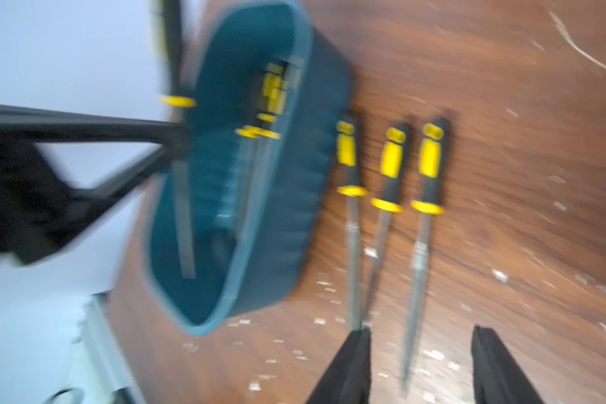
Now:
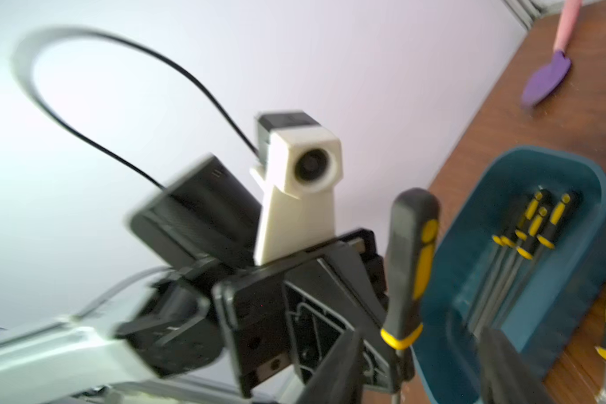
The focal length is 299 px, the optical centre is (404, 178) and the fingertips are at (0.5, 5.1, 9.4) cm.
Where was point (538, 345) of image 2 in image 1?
[287, 209]
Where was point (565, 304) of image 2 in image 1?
[304, 160]
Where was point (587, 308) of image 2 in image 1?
[331, 160]
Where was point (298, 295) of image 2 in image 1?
out of view
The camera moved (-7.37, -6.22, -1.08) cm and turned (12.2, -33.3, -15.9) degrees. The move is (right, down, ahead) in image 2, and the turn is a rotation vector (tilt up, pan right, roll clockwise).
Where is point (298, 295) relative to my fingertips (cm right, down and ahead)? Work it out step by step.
Same point in image 1: out of view, so can't triangulate
Depth by eye: about 16.6 cm
Right of the camera: about -5.9 cm
Down from the camera: about 6.1 cm
From the fingertips = (right, down, depth) - fingertips = (-5.9, 6.1, 16.6) - (0.5, 5.1, 9.4) = (-6.4, 1.0, 7.2) cm
Between the fingers? no
